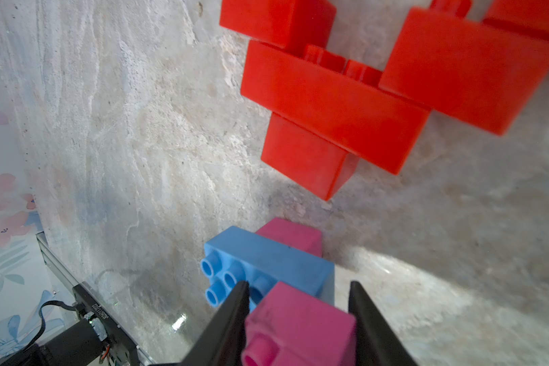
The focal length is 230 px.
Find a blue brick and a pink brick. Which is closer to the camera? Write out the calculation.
Blue brick: at (243, 257), depth ≈ 10.3 cm
Pink brick: at (299, 331), depth ≈ 7.1 cm
Depths: 7.1 < 10.3
Closer: pink brick
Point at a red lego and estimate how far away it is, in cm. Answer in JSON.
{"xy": [466, 68], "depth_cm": 5.4}
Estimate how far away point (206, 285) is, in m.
0.20
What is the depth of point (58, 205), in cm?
36.3
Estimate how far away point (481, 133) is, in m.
0.08
